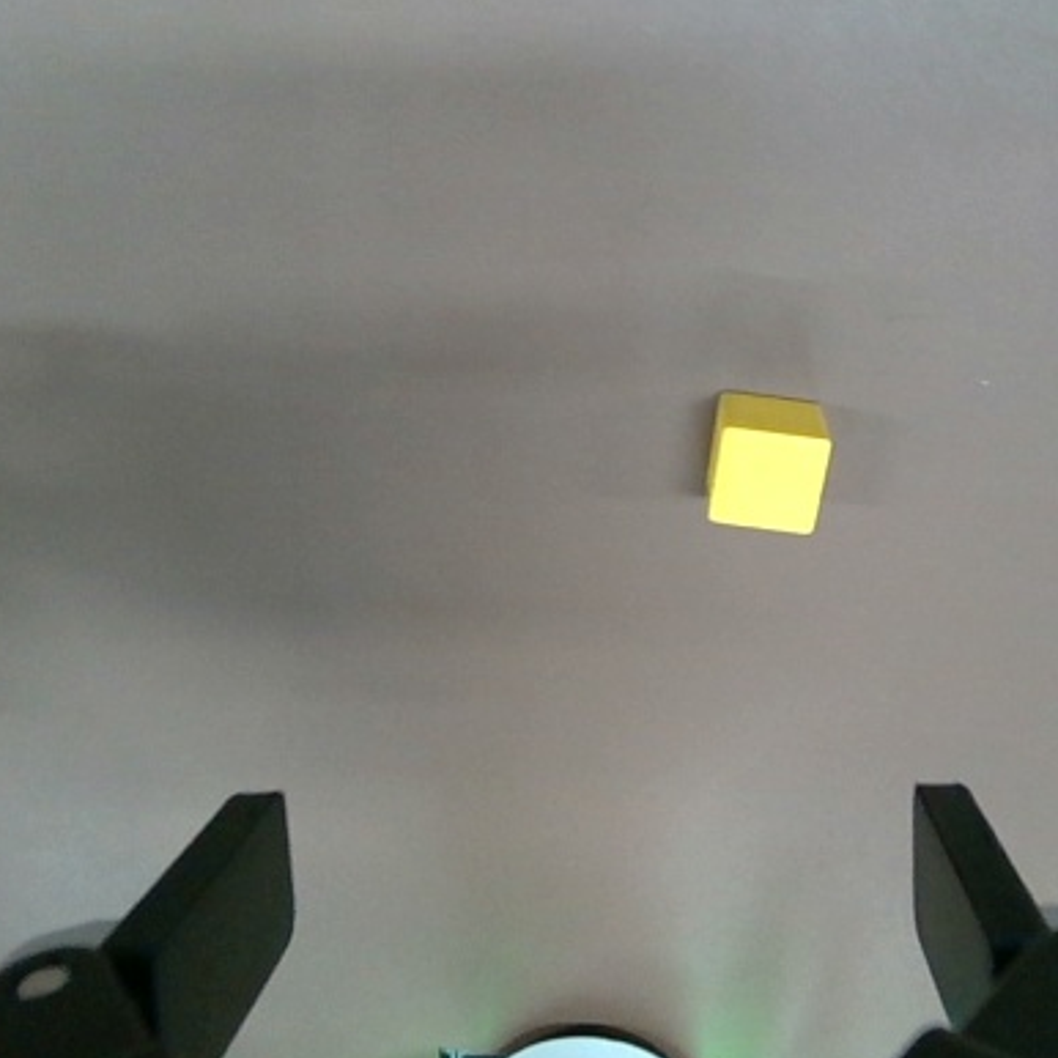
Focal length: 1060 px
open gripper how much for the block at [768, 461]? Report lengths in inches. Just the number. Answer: 2.1
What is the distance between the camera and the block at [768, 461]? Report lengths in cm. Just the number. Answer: 48.7
